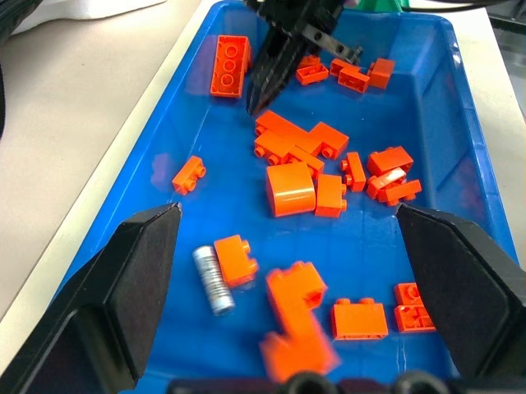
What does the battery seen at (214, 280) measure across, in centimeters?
1.3 centimeters
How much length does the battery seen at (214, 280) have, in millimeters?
45 millimeters
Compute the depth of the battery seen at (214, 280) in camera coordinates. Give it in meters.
0.200 meters
